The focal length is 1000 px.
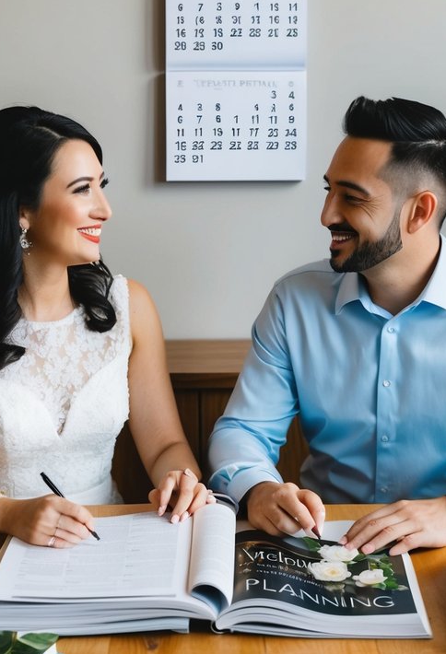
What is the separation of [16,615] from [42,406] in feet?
2.52

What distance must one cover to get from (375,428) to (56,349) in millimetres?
649

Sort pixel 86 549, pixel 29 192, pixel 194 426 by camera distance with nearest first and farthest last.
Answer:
pixel 86 549
pixel 29 192
pixel 194 426

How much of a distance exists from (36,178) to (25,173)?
2 centimetres

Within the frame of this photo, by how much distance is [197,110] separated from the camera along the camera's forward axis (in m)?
2.65

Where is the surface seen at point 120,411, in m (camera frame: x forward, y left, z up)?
(2.04, 0.21, -0.17)

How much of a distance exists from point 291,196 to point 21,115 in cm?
99

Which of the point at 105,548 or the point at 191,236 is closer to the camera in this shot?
the point at 105,548

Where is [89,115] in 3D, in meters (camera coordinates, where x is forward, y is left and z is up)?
(2.69, 0.36, 0.57)

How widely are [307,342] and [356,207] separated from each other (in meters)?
0.27

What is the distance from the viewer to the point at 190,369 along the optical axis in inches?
97.5

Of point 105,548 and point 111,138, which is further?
point 111,138

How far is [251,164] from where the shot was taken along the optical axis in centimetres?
269

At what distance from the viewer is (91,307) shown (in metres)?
2.08

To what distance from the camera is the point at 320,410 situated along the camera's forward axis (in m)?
1.92

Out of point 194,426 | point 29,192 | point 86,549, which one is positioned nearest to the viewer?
point 86,549

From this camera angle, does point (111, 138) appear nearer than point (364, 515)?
No

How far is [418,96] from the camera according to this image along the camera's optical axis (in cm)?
268

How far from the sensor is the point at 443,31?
2.65 meters

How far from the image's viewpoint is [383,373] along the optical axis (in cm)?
185

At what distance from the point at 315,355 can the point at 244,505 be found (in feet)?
1.32

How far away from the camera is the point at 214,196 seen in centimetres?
273

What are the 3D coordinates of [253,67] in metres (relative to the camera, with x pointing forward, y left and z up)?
(2.65, -0.08, 0.69)
